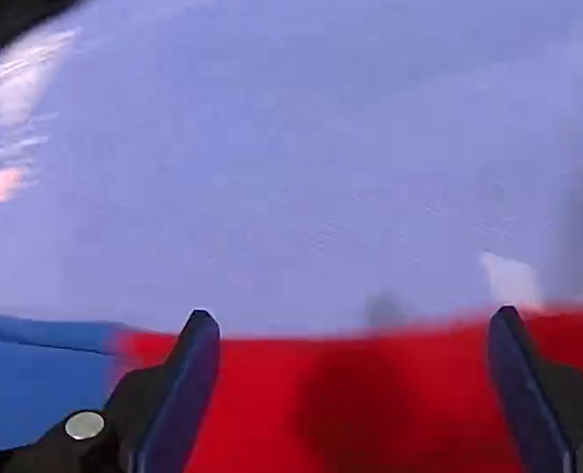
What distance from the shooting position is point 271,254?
216 mm

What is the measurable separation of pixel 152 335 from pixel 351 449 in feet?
0.316

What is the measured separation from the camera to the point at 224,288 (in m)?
0.216

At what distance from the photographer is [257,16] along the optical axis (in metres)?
0.301

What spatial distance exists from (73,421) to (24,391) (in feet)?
0.542

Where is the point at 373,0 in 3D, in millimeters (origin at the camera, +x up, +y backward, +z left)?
(131, -274, -44)

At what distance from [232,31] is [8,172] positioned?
0.582 ft

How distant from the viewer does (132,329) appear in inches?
8.59

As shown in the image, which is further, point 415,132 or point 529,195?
point 415,132

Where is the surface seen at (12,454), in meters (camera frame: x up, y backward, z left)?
(-0.039, -0.079, 0.049)

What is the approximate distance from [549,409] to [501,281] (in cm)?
10.3

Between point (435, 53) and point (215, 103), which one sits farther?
point (215, 103)

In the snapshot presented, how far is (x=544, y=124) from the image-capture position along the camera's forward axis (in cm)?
20.1

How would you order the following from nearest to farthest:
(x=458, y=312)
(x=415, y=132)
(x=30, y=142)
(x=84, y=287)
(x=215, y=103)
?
(x=458, y=312) → (x=415, y=132) → (x=84, y=287) → (x=215, y=103) → (x=30, y=142)

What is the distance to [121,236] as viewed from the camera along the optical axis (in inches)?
9.97

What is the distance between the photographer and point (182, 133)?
274 mm

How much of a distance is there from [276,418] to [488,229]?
101 millimetres

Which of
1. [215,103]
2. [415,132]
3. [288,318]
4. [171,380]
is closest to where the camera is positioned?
[171,380]

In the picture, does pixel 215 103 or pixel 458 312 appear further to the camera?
pixel 215 103

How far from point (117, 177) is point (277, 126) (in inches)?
3.66

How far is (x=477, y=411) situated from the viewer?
145 millimetres

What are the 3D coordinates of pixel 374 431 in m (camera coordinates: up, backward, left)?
(-0.059, -0.153, -0.024)

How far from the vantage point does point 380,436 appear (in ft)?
0.496
